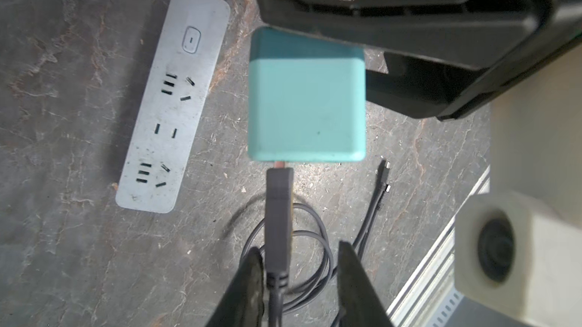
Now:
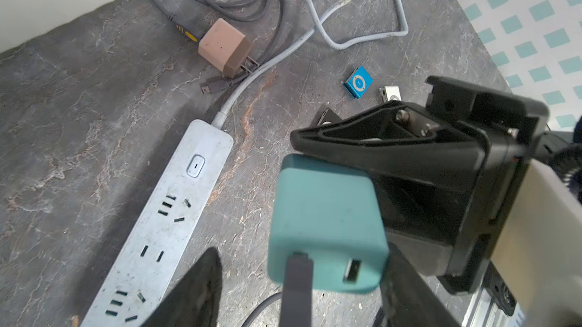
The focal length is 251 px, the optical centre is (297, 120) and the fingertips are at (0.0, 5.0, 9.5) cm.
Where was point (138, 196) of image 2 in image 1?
[140, 77]
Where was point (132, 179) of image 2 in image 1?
[130, 60]
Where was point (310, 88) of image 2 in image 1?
out of view
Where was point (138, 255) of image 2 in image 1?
[152, 132]
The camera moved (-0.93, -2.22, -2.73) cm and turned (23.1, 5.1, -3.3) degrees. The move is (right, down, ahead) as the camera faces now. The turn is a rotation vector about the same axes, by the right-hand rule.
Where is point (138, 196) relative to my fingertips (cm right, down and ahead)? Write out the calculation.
Match in image 1: (140, 77)
Lens distortion: small
With the camera's turn undone = (140, 77) rotated by (-23.1, -5.1, 3.3) degrees = (106, 170)
Disparity in x = 106 - 138 = -32 px
Pixels from centre = 106 - 297 = -191 px
Depth = (focal length * move right - pixels from centre * move ahead) / disparity = (251 * (-0.93) - (-191) * (-2.73)) / (-32) = (-233.43 - 521.43) / (-32) = -754.86 / (-32) = 23.6 cm
Right of the camera: about -15.0 cm
Down from the camera: about 6.7 cm
Offset = (right, down, depth) - fingertips = (-15.0, 6.7, 23.6) - (0.0, 5.0, 9.5) = (-15.0, 1.7, 14.1) cm
Is that point where the fingertips would close? no
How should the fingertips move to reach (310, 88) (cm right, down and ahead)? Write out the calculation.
Match in image 1: out of view, so can't triangulate
Depth by eye: about 32.9 cm
Right of the camera: about 1.6 cm
Down from the camera: about -3.9 cm
Offset = (right, down, depth) - fingertips = (1.6, -3.9, 32.9) - (0.0, 5.0, 9.5) = (1.6, -8.9, 23.4) cm
Is that point where the fingertips would close? no
